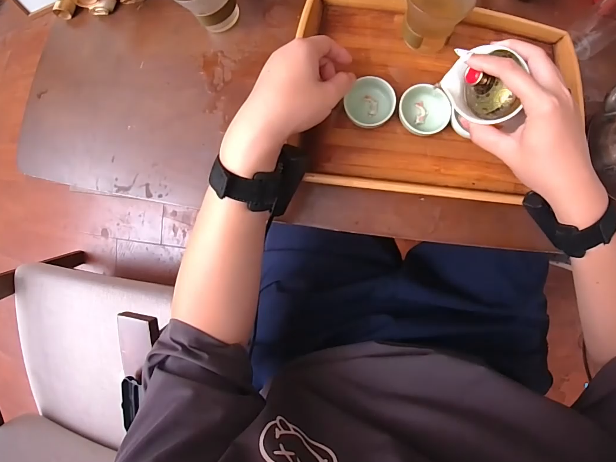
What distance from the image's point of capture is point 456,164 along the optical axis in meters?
0.400

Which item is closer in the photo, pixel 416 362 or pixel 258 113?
pixel 258 113

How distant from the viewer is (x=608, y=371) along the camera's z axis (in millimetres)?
263

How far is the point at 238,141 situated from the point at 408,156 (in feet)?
0.682

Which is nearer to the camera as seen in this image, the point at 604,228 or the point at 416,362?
the point at 604,228

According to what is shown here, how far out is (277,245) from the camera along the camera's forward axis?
55.8 cm

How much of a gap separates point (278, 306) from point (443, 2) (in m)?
0.427

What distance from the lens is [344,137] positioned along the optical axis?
1.345ft

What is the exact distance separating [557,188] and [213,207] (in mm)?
296

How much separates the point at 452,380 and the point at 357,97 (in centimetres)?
33.2

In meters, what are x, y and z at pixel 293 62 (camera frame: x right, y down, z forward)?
(-0.017, -0.147, 0.295)

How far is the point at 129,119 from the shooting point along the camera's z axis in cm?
45.2

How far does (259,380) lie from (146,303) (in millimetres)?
391

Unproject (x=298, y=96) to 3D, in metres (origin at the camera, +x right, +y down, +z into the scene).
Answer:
(-0.011, -0.113, 0.292)

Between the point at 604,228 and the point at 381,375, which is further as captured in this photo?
the point at 381,375

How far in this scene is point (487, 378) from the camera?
323 mm

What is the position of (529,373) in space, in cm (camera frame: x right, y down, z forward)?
(31.8, 22.5, 43.9)

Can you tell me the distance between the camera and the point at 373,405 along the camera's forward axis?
330 millimetres

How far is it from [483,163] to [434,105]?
0.095 metres

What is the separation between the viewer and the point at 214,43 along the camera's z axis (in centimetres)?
44.1

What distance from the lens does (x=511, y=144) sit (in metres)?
0.264
